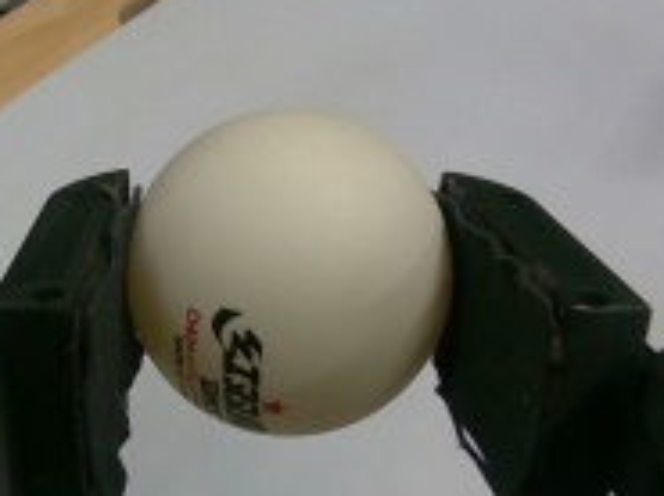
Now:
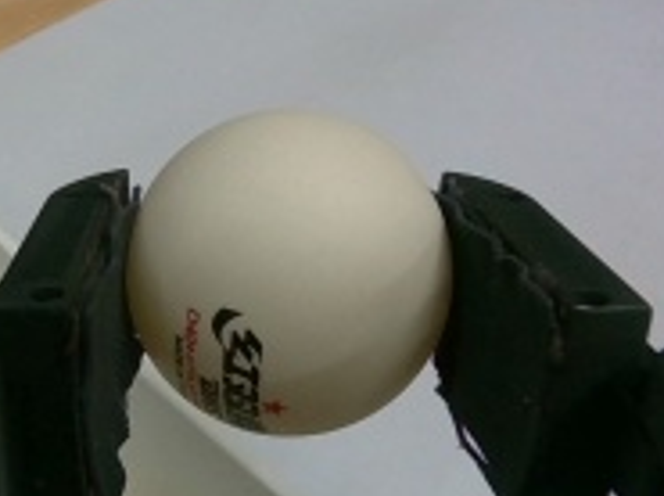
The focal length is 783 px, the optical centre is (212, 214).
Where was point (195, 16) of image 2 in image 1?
[64, 145]
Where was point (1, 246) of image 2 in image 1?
out of view
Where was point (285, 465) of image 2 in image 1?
out of view
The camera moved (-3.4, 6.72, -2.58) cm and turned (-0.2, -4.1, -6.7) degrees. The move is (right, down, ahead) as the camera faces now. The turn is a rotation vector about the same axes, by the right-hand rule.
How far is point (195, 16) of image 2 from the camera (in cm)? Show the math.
In image 1: (64, 145)
Lens distortion: small
Without the rotation = (64, 145) rotated by (0.2, 4.1, 6.7) degrees = (130, 130)
Disparity in y = 130 − 16 = 114 px
Pixels from centre = 130 − 214 = -84 px
Depth = (focal length × move down − pixels from centre × move ahead) ÷ disparity = (783 × 6.72 − (-84) × (-2.58)) ÷ 114 = (5261.76 − 216.72) ÷ 114 = 5045.04 ÷ 114 = 44.3 cm
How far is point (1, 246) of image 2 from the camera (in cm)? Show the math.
In image 1: out of view, so can't triangulate
Depth by eye ≈ 19.9 cm
